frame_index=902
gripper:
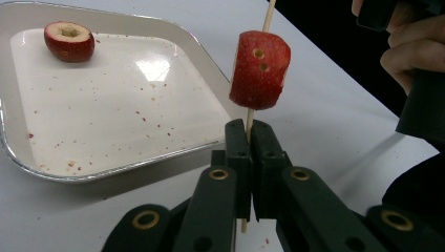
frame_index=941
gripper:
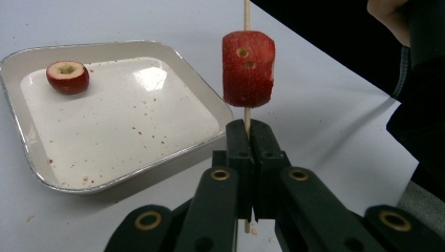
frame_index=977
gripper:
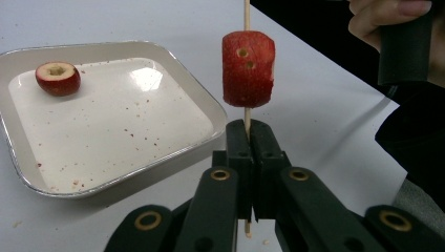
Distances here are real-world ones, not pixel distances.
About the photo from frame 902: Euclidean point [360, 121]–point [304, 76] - 0.099 meters.
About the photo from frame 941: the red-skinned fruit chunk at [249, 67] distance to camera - 0.074 meters.
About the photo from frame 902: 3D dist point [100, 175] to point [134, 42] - 0.147 meters.
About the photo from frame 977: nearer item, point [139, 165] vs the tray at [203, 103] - Point [139, 165].
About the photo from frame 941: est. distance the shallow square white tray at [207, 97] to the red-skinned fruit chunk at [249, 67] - 0.158 meters.
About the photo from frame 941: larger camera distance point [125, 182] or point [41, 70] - Point [41, 70].
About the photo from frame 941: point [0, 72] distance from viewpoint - 0.165 meters.
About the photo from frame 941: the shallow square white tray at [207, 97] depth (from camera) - 0.230 meters.
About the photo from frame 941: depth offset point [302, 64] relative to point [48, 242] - 0.260 meters.
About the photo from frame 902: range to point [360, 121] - 0.313 meters.
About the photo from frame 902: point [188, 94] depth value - 0.194 meters.
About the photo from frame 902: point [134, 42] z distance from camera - 0.210 meters.
